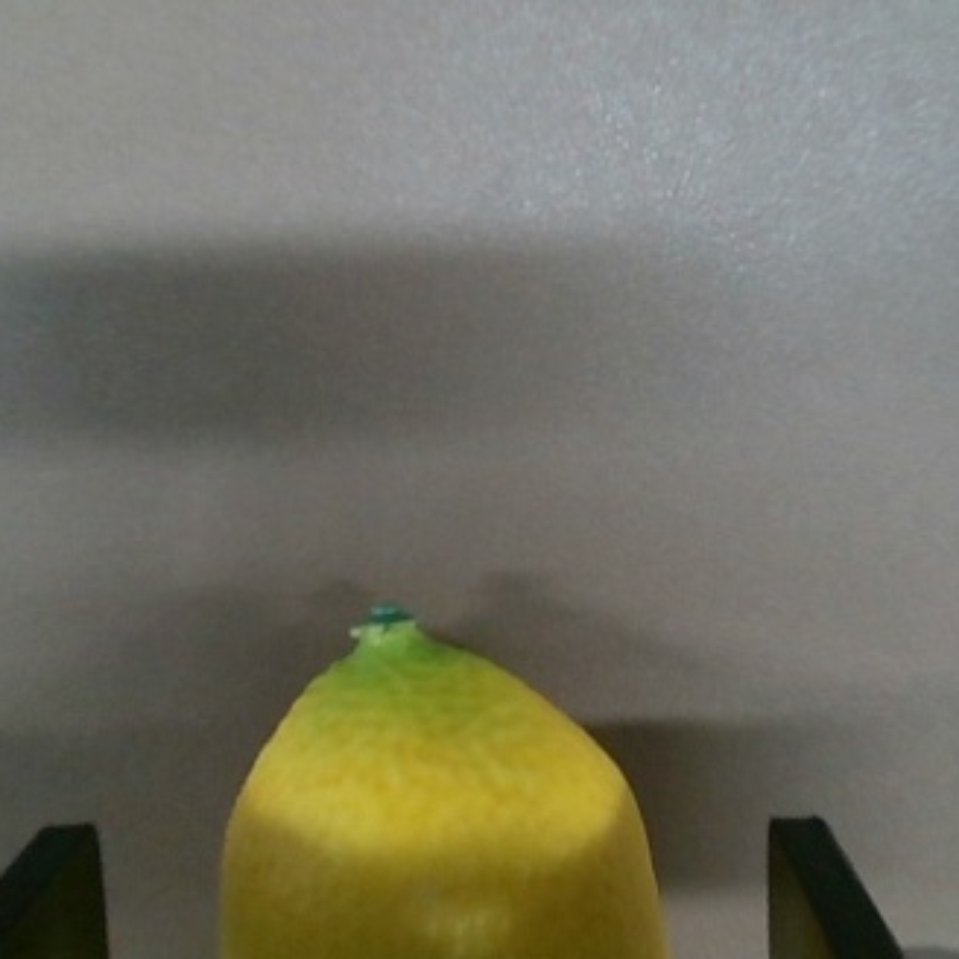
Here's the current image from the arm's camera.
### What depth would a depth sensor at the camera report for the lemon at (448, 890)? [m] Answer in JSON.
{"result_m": 0.130}

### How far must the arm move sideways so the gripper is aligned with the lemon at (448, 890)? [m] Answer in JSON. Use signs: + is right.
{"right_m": 0.003}

